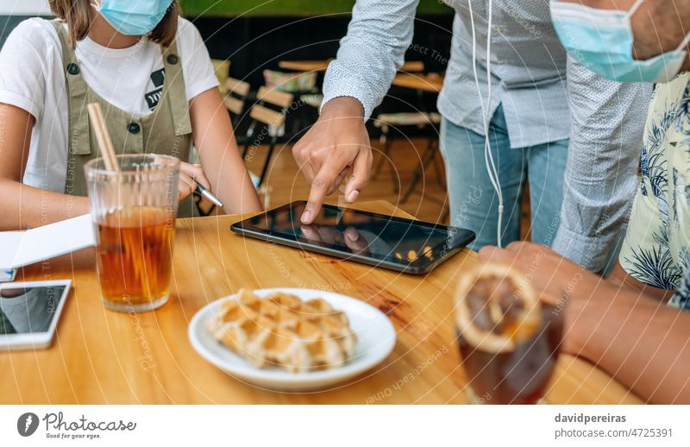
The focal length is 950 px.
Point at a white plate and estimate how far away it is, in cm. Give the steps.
Pixel: (282, 380)
Opposite edges: (197, 350), (394, 338)
Apparent size = sqrt((394 - 197)**2 + (350 - 338)**2) = 197 px
Actual size ~ 14.8 cm
Depth = focal length * actual size / apparent size = 950 * 14.8 / 197 = 71.4 cm
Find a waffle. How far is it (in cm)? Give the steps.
Pixel: (285, 332)
Opposite edges: (210, 318), (355, 344)
Apparent size = sqrt((355 - 210)**2 + (344 - 318)**2) = 147 px
Actual size ~ 11.2 cm
Depth = focal length * actual size / apparent size = 950 * 11.2 / 147 = 72.4 cm
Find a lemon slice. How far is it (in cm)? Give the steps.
Pixel: (494, 310)
Opposite edges: (477, 266), (514, 349)
Apparent size = sqrt((514 - 477)**2 + (349 - 266)**2) = 91 px
Actual size ~ 6.5 cm
Depth = focal length * actual size / apparent size = 950 * 6.5 / 91 = 67.9 cm
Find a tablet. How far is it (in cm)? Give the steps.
Pixel: (360, 236)
Opposite edges: (233, 224), (473, 240)
Apparent size = sqrt((473 - 233)**2 + (240 - 224)**2) = 241 px
Actual size ~ 25.8 cm
Depth = focal length * actual size / apparent size = 950 * 25.8 / 241 = 101.7 cm
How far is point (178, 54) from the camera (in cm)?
149.4
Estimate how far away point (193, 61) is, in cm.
151.1
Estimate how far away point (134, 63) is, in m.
1.424
